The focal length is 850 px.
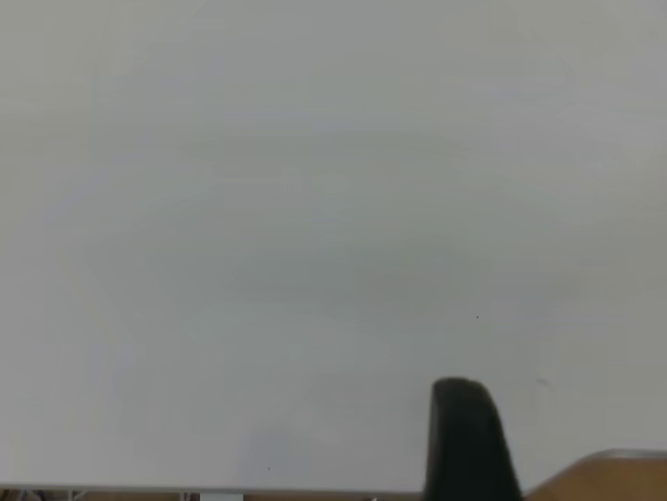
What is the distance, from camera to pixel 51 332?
0.503 metres

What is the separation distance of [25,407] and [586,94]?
1.289 ft

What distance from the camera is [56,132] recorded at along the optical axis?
56.0cm

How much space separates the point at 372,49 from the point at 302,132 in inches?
3.11

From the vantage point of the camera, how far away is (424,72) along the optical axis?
22.39 inches

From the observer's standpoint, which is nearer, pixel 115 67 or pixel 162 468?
pixel 162 468

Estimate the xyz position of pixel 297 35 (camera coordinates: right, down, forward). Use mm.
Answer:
(-25, -147, 585)

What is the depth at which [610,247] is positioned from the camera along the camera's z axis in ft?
1.682

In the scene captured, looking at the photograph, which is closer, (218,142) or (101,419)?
(101,419)

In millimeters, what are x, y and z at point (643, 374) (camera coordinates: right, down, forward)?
(172, 69, 481)

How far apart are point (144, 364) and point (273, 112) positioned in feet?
0.602

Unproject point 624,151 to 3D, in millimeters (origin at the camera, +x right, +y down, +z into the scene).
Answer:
(181, -62, 538)

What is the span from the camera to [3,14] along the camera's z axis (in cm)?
60.2

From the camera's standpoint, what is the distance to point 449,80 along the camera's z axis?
0.565m

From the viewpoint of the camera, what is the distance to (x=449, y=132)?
21.62 inches

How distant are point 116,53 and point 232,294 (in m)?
0.198

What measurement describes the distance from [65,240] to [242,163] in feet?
0.392

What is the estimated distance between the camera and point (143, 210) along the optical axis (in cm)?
53.3

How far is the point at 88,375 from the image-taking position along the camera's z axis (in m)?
0.491

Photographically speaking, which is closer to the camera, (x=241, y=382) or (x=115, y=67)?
(x=241, y=382)

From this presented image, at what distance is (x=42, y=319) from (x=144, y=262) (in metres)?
0.067
